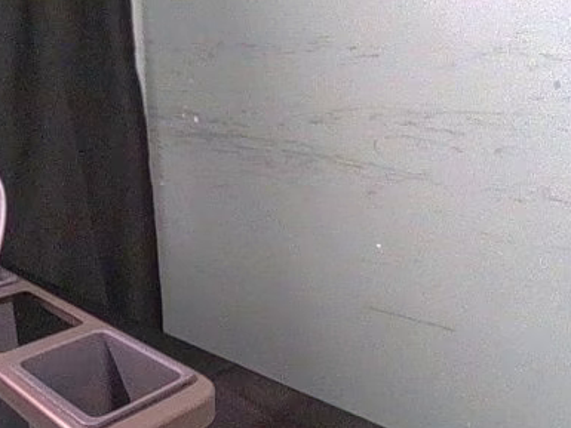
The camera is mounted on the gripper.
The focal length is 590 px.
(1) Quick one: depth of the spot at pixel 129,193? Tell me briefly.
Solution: The estimated depth of the spot at pixel 129,193 from the camera is 95.8 centimeters.
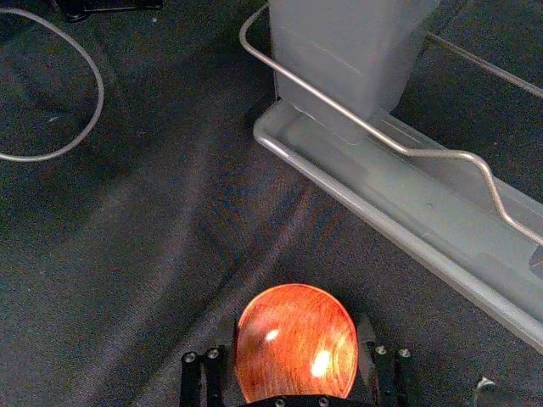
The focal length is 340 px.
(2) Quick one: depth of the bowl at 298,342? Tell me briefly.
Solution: The estimated depth of the bowl at 298,342 from the camera is 16.7 centimeters.
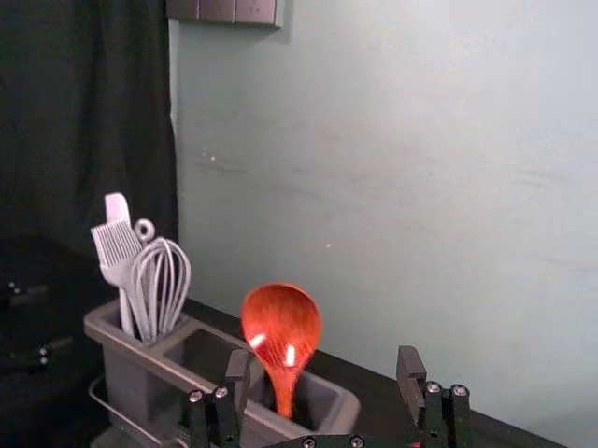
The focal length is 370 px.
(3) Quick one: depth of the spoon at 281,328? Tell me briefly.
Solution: The estimated depth of the spoon at 281,328 from the camera is 27.9 centimeters.
